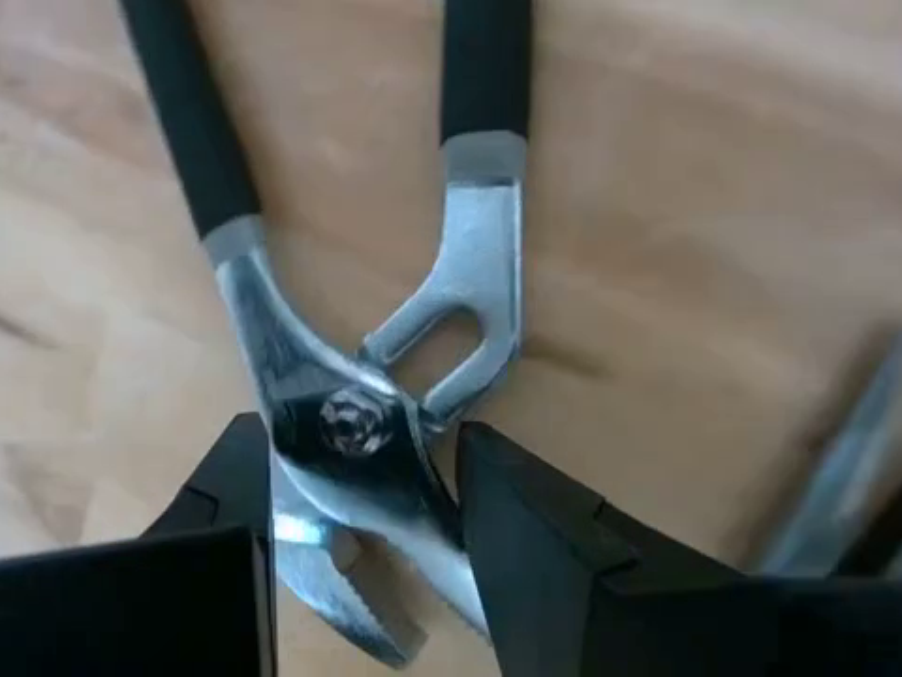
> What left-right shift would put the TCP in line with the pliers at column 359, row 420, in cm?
Roughly 1.1 centimetres left for the pliers at column 359, row 420.
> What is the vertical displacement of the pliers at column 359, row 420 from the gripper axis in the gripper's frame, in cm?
Looks like 0.4 centimetres up.
